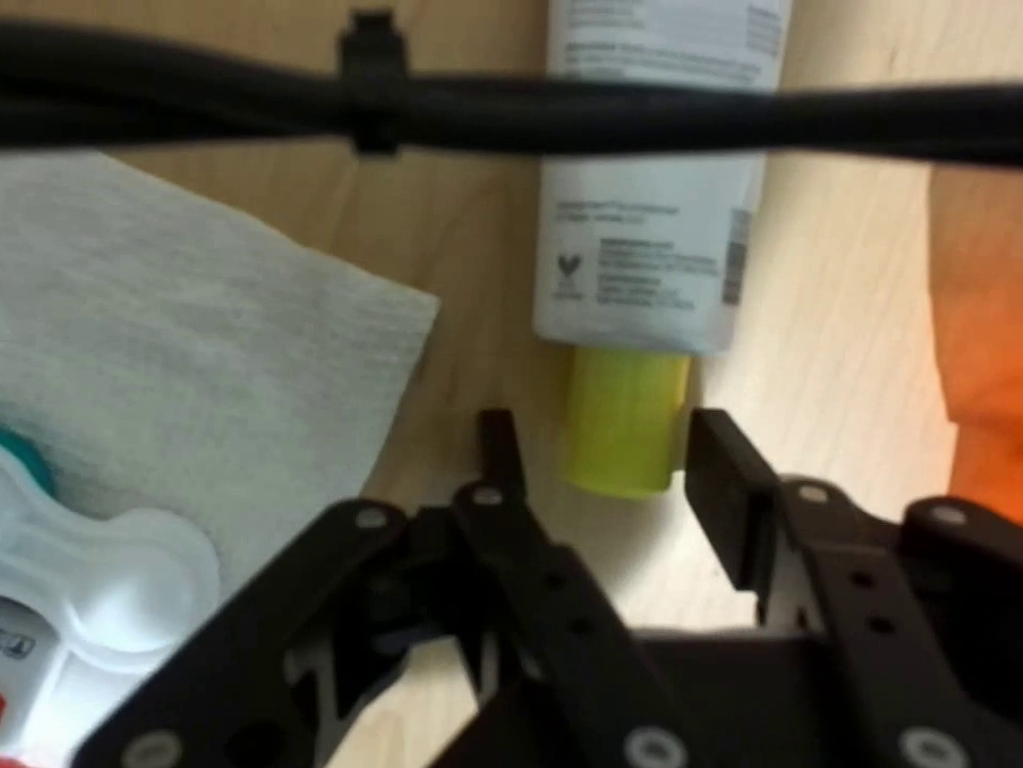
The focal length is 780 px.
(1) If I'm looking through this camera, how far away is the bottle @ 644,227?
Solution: Around 14.2 cm.
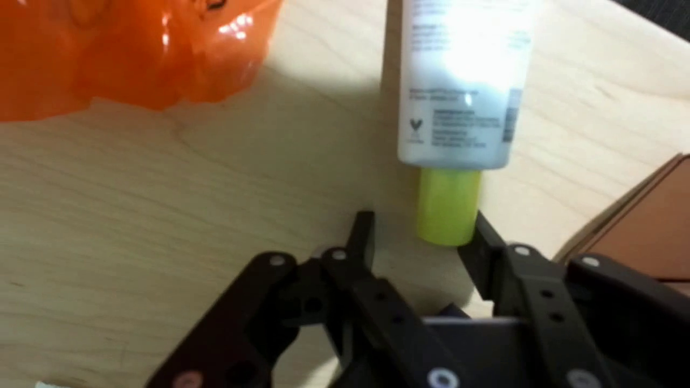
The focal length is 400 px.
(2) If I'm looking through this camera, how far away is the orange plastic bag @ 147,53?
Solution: Around 12.3 cm.
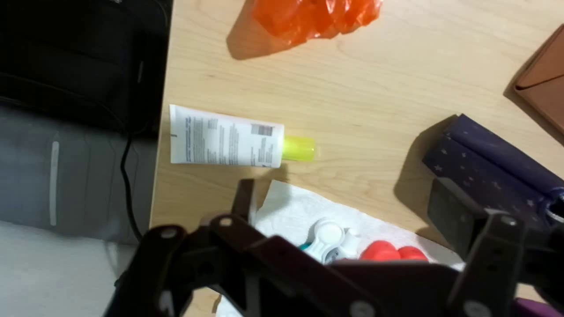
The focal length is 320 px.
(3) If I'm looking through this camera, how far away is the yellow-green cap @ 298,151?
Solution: Around 28.1 cm.
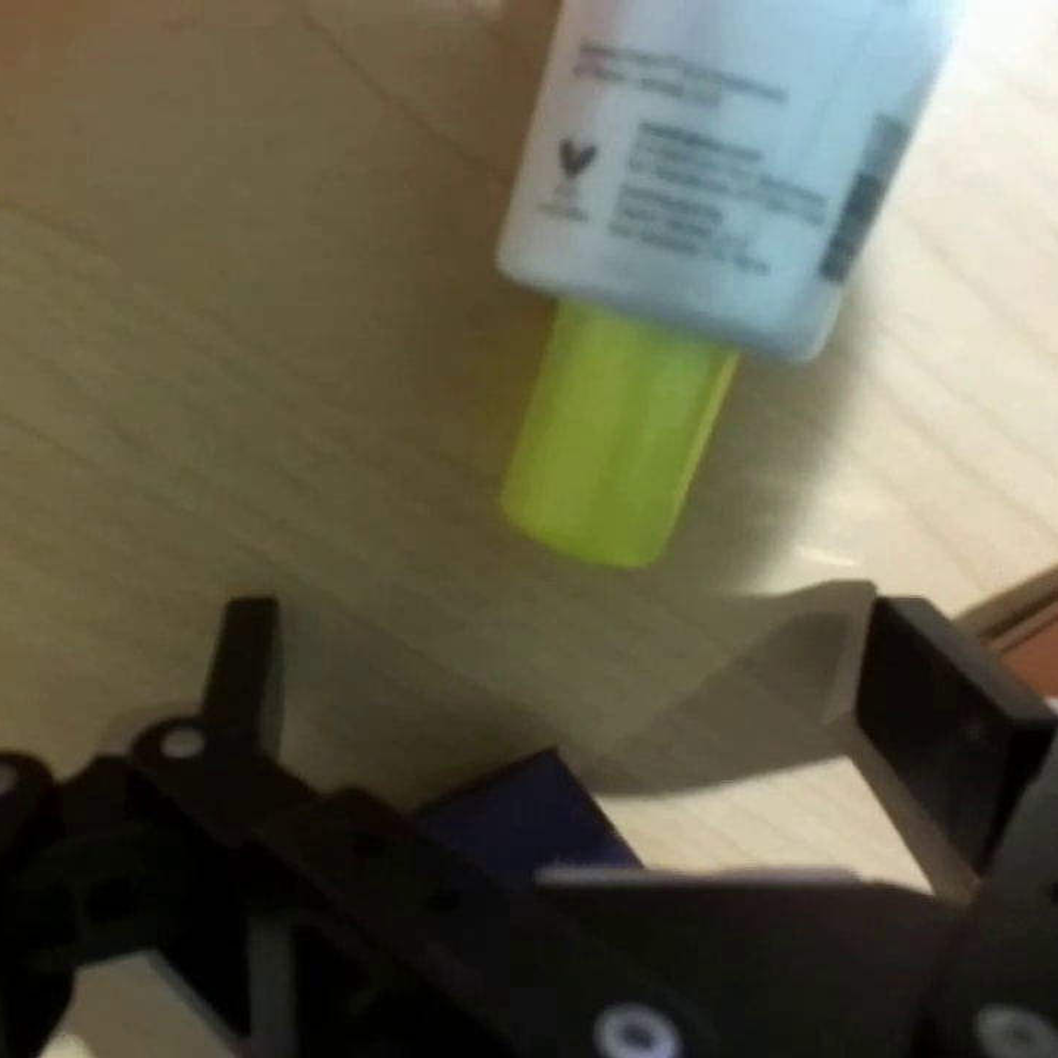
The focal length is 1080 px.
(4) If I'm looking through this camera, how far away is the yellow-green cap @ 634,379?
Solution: Around 11.9 cm.
